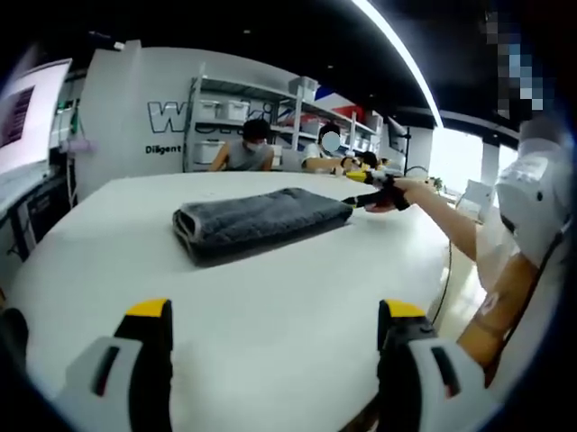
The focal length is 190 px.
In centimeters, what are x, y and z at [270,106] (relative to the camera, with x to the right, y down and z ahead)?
(-24.2, -187.9, 285.7)

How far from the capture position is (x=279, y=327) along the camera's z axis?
151mm

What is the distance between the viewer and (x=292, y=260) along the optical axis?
26.6cm

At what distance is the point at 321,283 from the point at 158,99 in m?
2.765

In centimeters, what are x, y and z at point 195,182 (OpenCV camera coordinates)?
(-40.4, -15.5, 78.0)

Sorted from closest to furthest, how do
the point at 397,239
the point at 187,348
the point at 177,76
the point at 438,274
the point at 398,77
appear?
the point at 187,348
the point at 438,274
the point at 397,239
the point at 177,76
the point at 398,77

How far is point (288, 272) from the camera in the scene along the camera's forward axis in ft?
0.779

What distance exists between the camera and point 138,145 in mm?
1752

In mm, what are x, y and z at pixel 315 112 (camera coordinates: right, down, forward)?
(595, -2020, 3245)

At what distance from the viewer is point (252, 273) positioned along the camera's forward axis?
227 mm

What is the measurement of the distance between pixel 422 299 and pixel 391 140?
7.371ft

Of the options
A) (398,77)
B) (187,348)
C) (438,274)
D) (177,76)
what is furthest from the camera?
(398,77)

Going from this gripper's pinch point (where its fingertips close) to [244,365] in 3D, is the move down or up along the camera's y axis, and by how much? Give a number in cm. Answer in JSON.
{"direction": "down", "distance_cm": 6.1}

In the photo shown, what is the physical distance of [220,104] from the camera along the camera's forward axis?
197.1 cm

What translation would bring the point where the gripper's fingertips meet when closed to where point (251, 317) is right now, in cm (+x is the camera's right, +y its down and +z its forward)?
(-2.9, 4.3, 3.4)

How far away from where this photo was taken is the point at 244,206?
1.109ft

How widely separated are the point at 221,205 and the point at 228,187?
1.349ft

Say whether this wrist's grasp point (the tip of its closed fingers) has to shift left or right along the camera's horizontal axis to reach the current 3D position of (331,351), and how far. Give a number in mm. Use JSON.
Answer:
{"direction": "right", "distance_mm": 41}

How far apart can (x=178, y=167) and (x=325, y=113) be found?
2838 millimetres

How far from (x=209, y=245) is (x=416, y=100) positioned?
5958 millimetres

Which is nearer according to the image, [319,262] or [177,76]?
[319,262]

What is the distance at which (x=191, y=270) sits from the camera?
0.212 meters

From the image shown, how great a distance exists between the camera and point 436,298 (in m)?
0.179

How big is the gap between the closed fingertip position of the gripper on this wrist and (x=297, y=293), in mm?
83

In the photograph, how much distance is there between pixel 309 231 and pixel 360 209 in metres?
0.307

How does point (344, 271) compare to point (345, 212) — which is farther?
point (345, 212)

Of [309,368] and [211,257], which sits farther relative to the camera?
[211,257]
